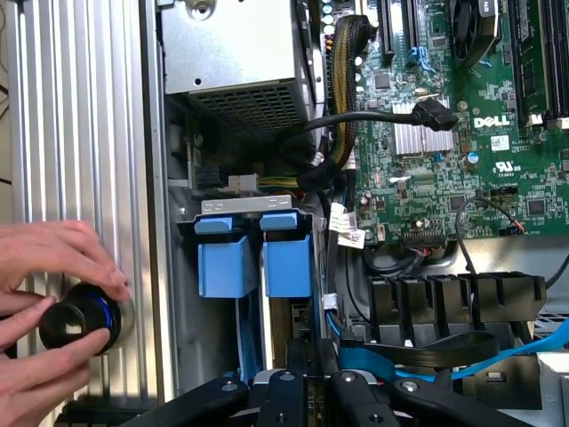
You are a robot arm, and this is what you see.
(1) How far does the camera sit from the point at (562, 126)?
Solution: 25.5 centimeters.
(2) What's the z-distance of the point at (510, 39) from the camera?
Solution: Depth: 27.6 centimeters.
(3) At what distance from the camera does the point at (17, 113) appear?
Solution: Roughly 37.5 centimeters.
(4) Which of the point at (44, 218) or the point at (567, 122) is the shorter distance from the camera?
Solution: Pretty sure it's the point at (567, 122).
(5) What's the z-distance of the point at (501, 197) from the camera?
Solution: Somewhere near 27.5 centimeters.
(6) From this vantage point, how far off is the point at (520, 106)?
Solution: That's 27.1 centimeters.
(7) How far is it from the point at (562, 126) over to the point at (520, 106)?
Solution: It's about 3.3 centimeters.
